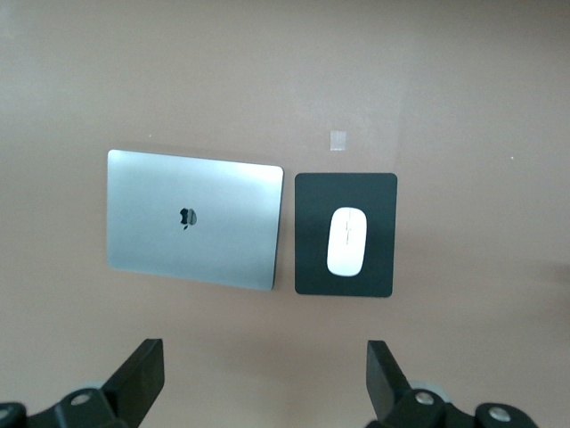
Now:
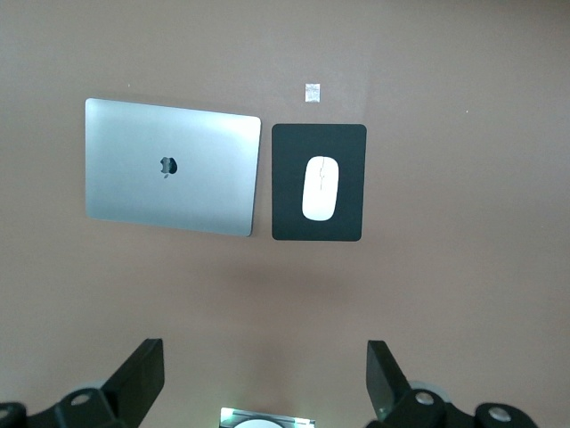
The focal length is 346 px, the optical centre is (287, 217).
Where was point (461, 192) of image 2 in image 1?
[507, 246]
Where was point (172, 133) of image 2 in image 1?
[192, 183]
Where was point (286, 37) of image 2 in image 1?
[310, 83]
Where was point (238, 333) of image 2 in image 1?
[258, 391]
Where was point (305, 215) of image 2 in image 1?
[331, 269]
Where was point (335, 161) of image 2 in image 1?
[362, 213]
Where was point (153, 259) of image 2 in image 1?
[172, 310]
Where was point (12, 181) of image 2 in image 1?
[39, 229]
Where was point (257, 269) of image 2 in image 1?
[279, 325]
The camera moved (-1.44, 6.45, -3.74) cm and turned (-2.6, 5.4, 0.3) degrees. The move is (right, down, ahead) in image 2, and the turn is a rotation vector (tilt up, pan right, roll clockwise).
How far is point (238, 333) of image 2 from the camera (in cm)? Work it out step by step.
Match in image 1: (258, 391)
Lens distortion: small
Without the rotation = (258, 391) rotated by (2.6, -5.4, -0.3) degrees = (227, 374)
Disparity in y = 374 - 333 = 41 px
Pixels from centre = 374 - 217 = 157 px
Depth = (focal length × move down - pixels from centre × move ahead) / disparity = (346 × 6.45 - 157 × (-3.74)) / 41 = (2231.7 - (-587.18)) / 41 = 2818.88 / 41 = 68.8 cm
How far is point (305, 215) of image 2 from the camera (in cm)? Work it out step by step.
Match in image 1: (331, 269)
Lens distortion: small
Without the rotation = (331, 269) rotated by (2.6, -5.4, -0.3) degrees = (298, 253)
Disparity in y = 253 - 215 = 38 px
Pixels from centre = 253 - 217 = 36 px
Depth = (focal length × move down - pixels from centre × move ahead) / disparity = (346 × 6.45 - 36 × (-3.74)) / 38 = (2231.7 - (-134.64)) / 38 = 2366.34 / 38 = 62.3 cm
